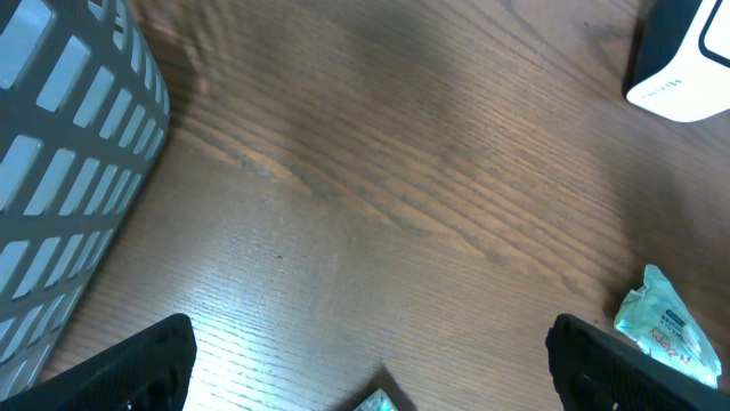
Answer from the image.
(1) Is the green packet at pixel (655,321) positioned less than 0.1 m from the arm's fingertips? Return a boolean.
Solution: False
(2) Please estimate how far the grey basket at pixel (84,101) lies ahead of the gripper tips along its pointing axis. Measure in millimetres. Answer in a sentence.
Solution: Depth-wise, along the approach, the grey basket at pixel (84,101) lies in front of the fingers by 66 mm.
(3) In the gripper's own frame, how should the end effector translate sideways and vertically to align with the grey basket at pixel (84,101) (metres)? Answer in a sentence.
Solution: Aligning the claw with the grey basket at pixel (84,101) in gripper coordinates takes 0.102 m to the left and 0.048 m up.
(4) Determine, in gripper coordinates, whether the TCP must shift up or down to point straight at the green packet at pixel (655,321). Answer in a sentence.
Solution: To aim directly at the green packet at pixel (655,321), the end effector must shift, in its own frame, down.
